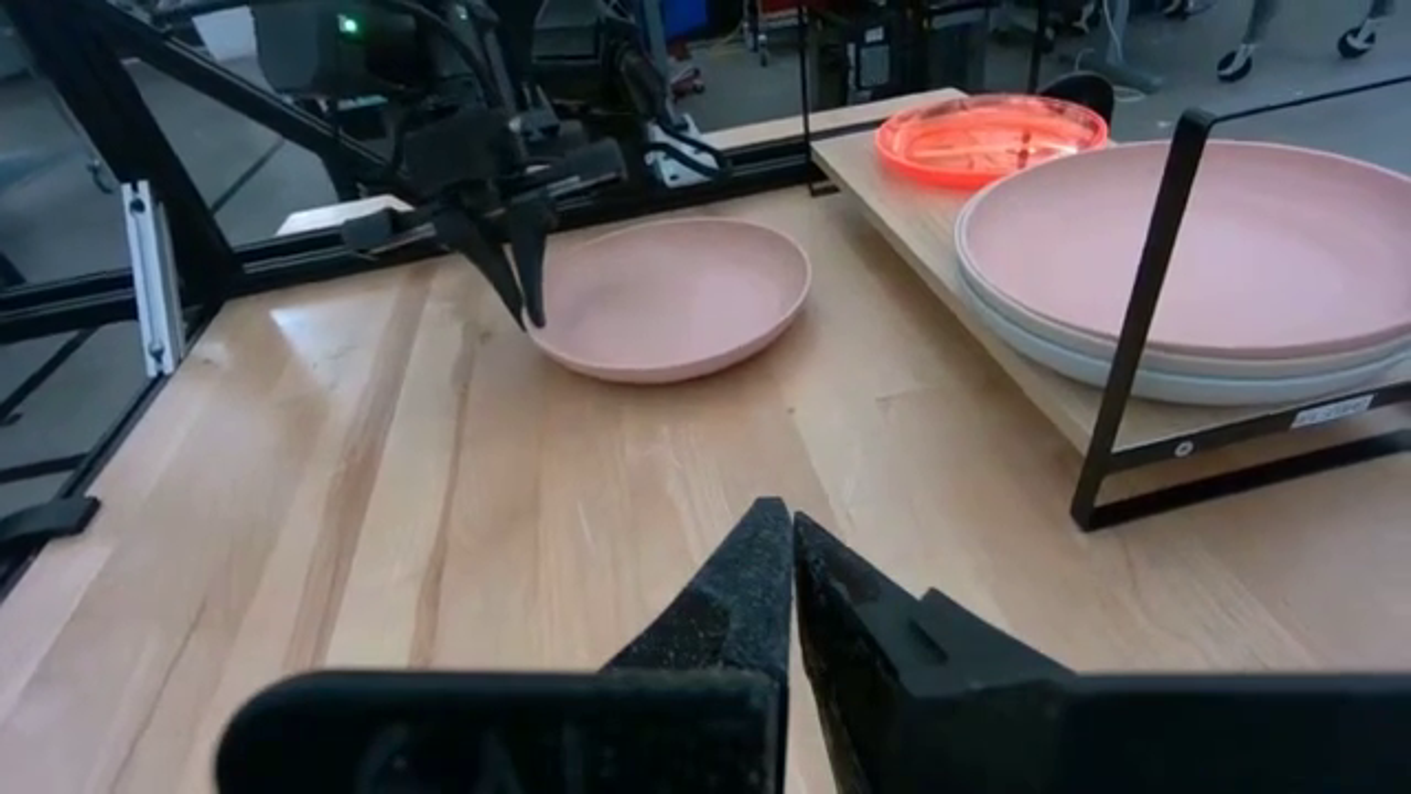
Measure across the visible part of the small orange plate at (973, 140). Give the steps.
Actual size ≈ 15.1 cm
Edges: (886, 161), (1097, 114)
Size in pixels = √((1097 − 886)² + (161 − 114)²) = 216 px
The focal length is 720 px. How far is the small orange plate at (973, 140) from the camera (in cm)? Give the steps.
Distance = focal length × actual size / size in pixels = 720 × 15.1 / 216 = 50.3 cm
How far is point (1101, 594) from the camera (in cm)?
28.3
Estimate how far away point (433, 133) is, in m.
0.392
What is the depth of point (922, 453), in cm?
35.7
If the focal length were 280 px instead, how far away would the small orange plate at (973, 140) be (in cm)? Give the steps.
Distance = focal length × actual size / size in pixels = 280 × 15.1 / 216 = 19.6 cm
